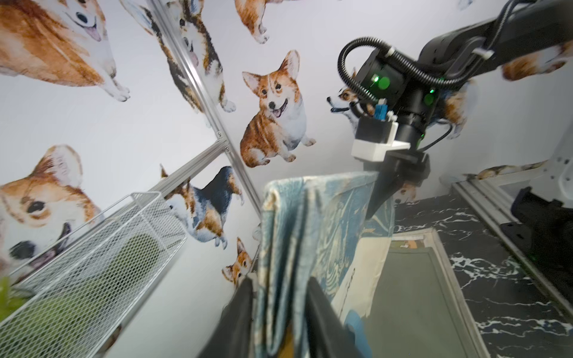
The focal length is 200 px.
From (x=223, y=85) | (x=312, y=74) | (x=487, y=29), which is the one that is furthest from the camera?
(x=223, y=85)

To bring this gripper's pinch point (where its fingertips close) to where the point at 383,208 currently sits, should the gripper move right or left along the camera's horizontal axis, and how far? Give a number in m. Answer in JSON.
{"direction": "right", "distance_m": 0.158}

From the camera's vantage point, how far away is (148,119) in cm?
55.2

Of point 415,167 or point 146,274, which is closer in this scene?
point 415,167

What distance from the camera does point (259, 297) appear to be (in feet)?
0.253

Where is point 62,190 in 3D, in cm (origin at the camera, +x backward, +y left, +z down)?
(-36.1, 39.4, 2.7)

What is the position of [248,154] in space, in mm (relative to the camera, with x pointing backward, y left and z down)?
(-828, 134, -79)

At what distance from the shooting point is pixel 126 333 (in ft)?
1.290

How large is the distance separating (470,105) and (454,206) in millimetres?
282

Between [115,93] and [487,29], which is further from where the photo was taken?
[115,93]

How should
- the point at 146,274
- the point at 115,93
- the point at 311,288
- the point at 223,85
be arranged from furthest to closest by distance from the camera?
the point at 223,85 → the point at 115,93 → the point at 146,274 → the point at 311,288

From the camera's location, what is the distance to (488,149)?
0.618 meters

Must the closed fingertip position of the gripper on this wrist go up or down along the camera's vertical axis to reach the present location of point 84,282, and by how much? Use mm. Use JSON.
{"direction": "down", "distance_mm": 87}

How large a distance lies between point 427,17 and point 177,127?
757 millimetres

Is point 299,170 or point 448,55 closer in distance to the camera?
point 448,55

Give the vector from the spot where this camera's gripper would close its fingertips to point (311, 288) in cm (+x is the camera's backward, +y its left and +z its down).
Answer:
(1.4, -1.2, -0.7)

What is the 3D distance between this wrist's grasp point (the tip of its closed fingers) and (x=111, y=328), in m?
0.330

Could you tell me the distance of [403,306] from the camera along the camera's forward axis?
411mm

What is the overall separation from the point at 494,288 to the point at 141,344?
2.386ft

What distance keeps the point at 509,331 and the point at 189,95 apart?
0.962 meters

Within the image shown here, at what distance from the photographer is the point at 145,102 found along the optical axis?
21.85 inches

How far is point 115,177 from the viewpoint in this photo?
0.443 meters

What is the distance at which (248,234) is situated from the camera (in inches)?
32.22

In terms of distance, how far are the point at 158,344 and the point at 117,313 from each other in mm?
210

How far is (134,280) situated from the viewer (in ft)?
1.078

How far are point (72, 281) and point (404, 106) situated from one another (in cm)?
49.6

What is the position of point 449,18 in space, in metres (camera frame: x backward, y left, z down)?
(-0.510, -0.432, -0.372)
